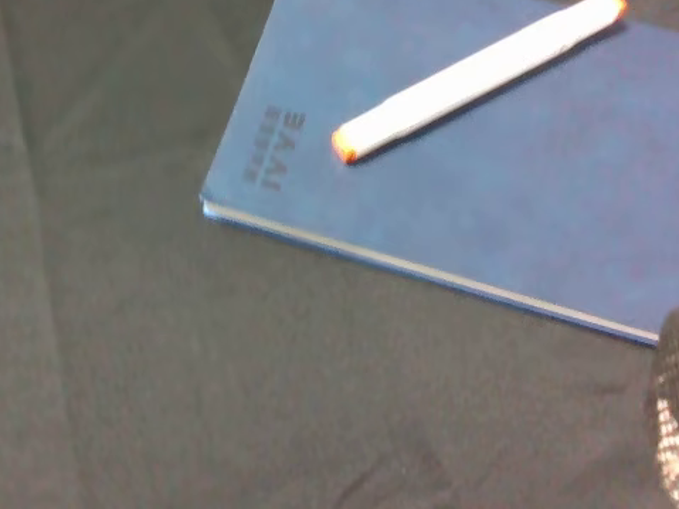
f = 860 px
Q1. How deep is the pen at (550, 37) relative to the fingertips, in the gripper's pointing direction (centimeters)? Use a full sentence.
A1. The approach depth from the fingertips to the pen at (550, 37) is about 27.8 cm.

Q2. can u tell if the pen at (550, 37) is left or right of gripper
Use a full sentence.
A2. To grasp the pen at (550, 37), the jaws have to slide right.

